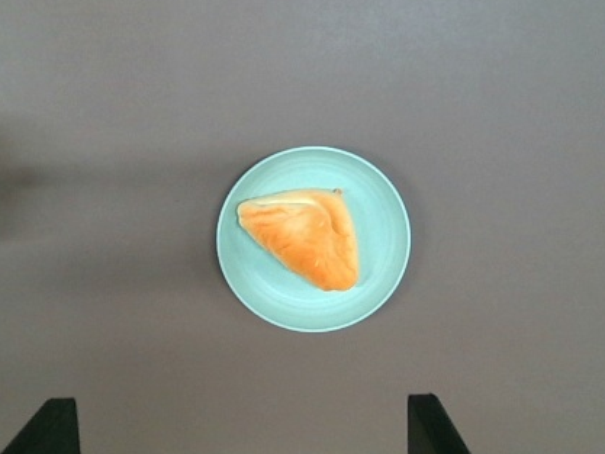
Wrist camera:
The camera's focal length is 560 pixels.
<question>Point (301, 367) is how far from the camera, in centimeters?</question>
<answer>The camera is 64.1 centimeters from point (301, 367).</answer>
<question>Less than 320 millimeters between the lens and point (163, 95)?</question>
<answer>no</answer>
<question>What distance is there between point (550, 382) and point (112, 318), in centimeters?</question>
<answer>I get 50.0 centimeters.</answer>
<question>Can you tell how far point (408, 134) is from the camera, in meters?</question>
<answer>Somewhere near 0.577 meters.</answer>
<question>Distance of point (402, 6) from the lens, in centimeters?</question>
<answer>54.5 centimeters from the camera.</answer>
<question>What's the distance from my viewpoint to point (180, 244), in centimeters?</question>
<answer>Looks like 60.4 centimeters.</answer>
